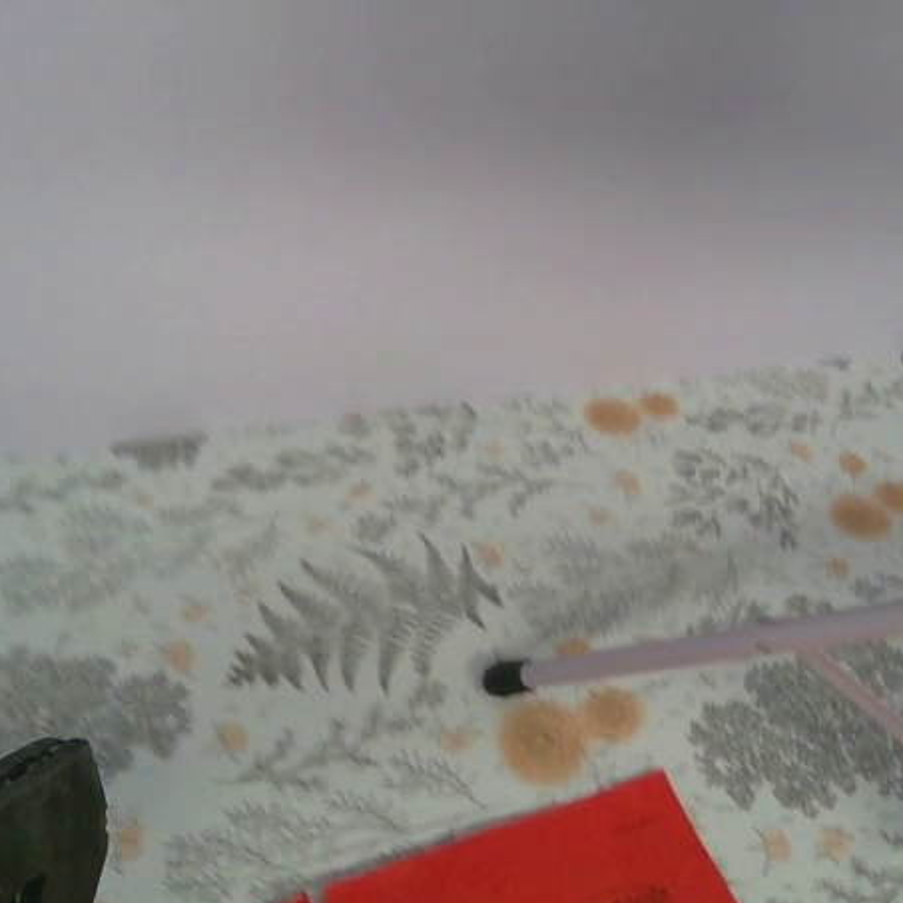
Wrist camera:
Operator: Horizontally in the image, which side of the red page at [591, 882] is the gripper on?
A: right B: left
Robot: B: left
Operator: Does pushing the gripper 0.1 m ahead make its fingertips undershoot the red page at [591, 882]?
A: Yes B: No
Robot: A: Yes
